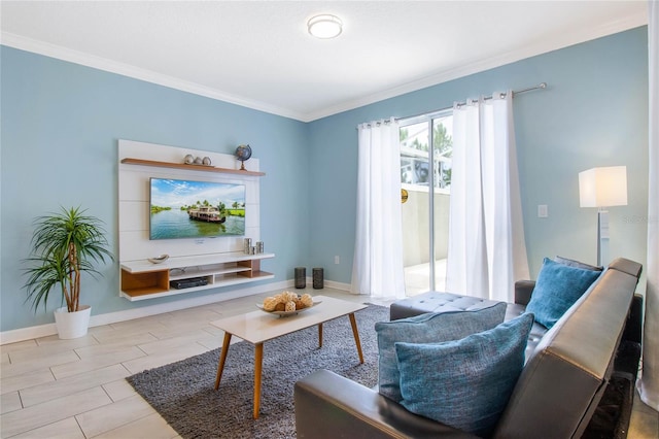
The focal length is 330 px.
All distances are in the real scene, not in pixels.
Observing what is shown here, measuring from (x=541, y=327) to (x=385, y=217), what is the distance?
2.48m

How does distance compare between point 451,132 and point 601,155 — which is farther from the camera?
point 451,132

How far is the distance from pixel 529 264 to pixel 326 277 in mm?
2806

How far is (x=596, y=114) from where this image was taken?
2832mm

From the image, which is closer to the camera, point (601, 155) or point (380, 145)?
point (601, 155)

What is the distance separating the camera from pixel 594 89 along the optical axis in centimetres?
284

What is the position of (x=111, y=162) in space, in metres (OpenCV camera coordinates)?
(-2.30, -0.60, 3.44)

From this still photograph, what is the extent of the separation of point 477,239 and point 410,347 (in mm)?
2863

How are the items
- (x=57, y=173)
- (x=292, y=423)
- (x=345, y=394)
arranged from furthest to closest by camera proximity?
1. (x=57, y=173)
2. (x=292, y=423)
3. (x=345, y=394)

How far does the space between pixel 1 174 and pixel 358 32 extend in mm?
3374

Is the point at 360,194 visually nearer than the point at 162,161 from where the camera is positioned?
No

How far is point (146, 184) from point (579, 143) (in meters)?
4.36

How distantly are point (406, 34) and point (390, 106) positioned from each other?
1422 millimetres

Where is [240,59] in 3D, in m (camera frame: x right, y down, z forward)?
(-0.92, -1.65, 3.35)

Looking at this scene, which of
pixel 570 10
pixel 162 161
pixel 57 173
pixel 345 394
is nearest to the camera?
pixel 345 394

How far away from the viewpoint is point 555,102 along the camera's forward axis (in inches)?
120

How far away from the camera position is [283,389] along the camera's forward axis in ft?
6.84

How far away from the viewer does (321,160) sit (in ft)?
17.0

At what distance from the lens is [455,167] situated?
143 inches

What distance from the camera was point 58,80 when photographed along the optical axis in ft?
10.3

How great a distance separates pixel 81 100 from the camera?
128 inches

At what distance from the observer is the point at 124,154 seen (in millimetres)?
3494

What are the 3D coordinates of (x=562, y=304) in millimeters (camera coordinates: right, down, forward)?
(1347, 491, 1879)
